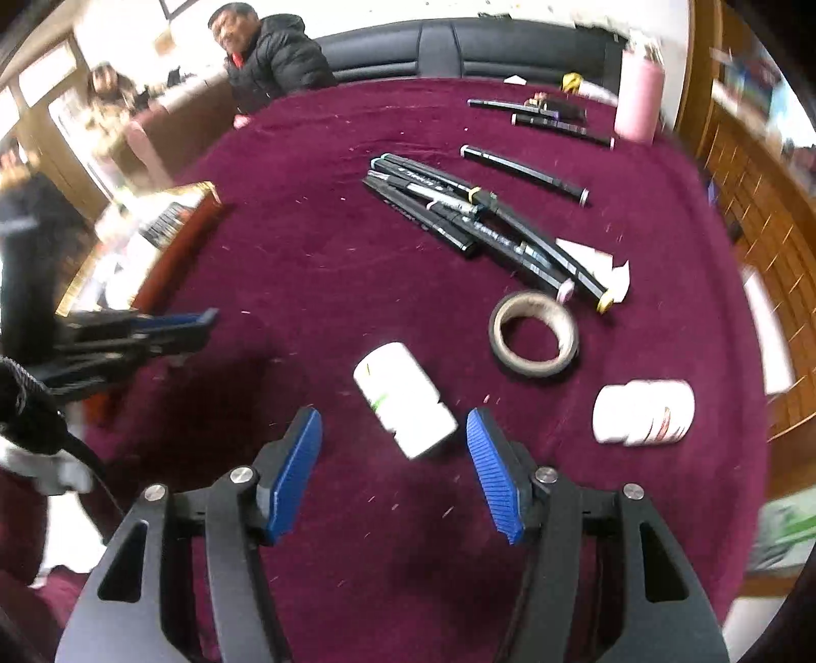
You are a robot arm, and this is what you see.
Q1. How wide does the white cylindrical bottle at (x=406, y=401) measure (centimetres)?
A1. about 3.5 cm

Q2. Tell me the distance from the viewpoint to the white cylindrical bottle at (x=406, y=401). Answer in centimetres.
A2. about 15.8 cm

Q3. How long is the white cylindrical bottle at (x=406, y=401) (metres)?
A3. about 0.062 m

